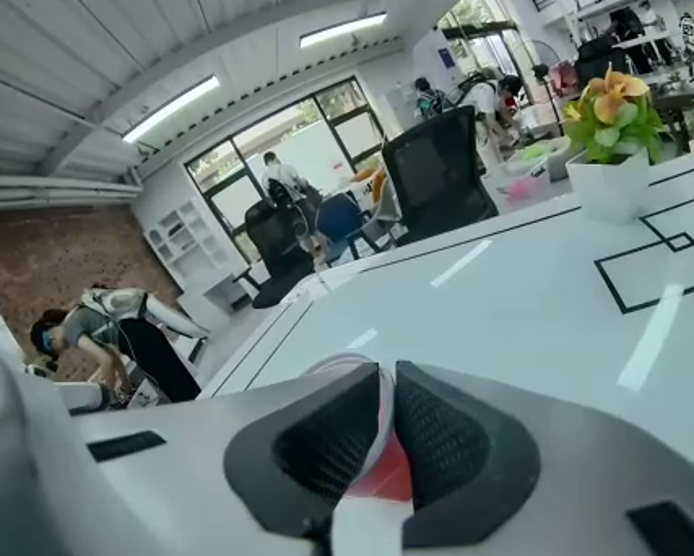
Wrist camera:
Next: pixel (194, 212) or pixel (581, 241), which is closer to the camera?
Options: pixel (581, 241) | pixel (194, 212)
pixel (581, 241)
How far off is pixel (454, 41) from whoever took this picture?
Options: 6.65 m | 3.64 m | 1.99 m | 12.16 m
3.64 m
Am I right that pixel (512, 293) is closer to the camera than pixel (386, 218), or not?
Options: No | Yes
Yes
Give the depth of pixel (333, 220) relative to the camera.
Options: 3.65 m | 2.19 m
2.19 m
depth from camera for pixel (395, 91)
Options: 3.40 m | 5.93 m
3.40 m
